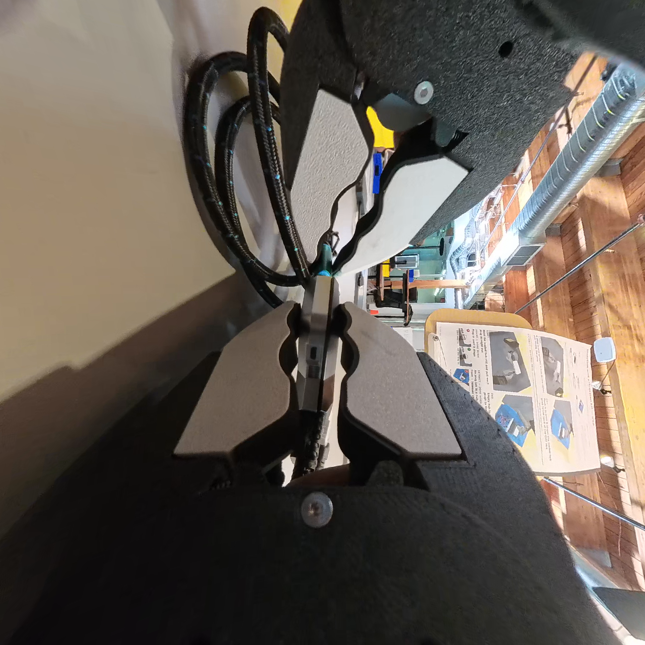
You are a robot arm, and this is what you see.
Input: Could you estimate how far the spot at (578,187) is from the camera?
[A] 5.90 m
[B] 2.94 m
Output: B
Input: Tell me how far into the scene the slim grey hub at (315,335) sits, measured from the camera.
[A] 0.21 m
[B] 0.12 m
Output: B
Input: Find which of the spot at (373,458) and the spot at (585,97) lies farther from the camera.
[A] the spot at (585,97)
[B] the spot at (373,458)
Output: A
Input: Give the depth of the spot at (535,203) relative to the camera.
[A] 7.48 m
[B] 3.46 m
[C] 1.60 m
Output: B
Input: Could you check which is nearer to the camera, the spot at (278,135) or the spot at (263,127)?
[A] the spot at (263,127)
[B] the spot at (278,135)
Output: A
